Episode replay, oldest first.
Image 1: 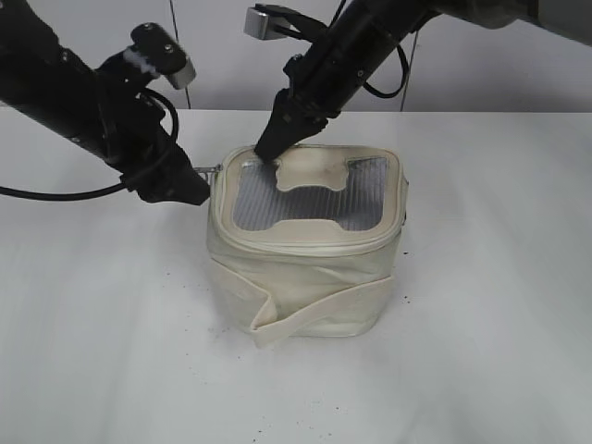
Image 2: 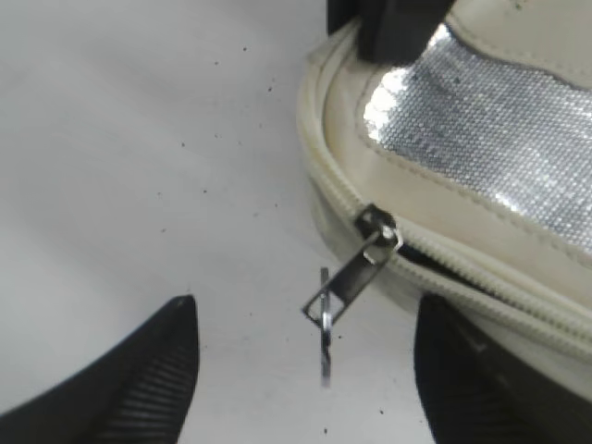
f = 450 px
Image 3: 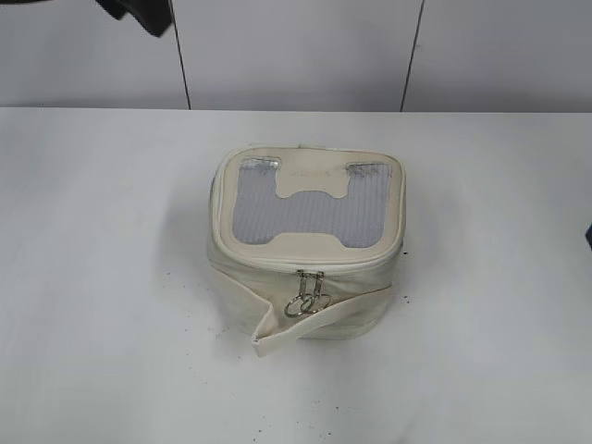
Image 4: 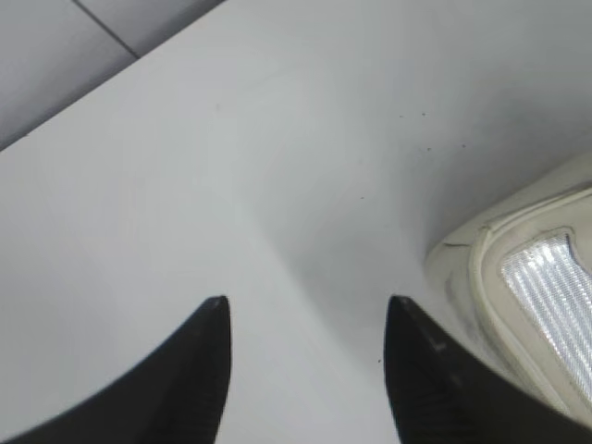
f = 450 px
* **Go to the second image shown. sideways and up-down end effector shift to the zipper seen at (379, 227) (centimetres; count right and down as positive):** (1.7, -3.1)
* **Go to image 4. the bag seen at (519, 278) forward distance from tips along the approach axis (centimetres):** 11.1
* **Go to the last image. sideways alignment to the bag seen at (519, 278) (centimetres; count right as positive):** 11.4
